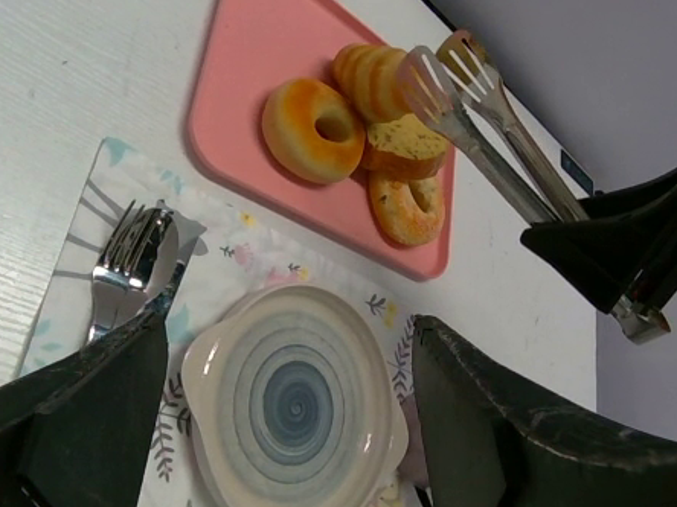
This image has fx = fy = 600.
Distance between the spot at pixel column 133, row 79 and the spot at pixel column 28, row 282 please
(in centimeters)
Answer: ~16.0 centimetres
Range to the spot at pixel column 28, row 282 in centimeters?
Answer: ~33.6 centimetres
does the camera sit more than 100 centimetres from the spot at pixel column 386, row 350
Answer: no
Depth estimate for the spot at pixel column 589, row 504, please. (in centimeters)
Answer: ~5.8 centimetres
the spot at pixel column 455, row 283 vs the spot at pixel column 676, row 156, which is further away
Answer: the spot at pixel column 676, row 156
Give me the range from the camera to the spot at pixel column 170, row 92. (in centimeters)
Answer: ~42.9 centimetres
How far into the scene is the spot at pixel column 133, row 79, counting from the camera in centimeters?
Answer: ~41.0 centimetres
